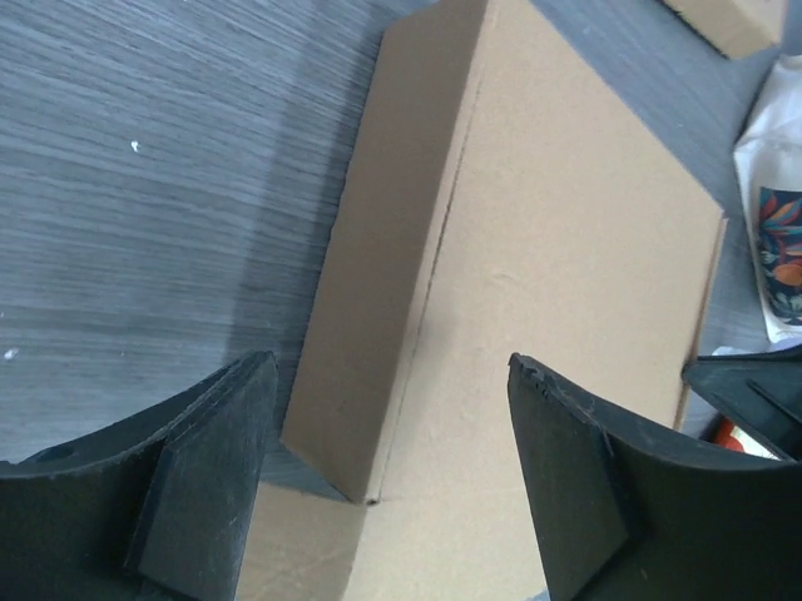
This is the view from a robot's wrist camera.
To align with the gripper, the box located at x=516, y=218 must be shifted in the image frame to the left.
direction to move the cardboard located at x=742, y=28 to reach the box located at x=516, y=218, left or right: left
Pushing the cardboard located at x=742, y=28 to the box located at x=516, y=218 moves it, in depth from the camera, closer
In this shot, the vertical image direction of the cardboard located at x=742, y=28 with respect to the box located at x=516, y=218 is up.
